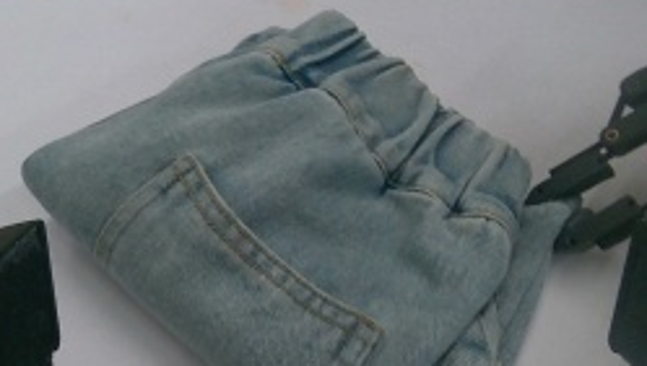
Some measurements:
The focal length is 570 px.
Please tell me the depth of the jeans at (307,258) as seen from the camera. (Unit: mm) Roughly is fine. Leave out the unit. 202
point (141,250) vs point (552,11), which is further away point (552,11)
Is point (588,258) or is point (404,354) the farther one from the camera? point (588,258)
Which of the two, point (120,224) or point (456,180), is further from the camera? point (456,180)
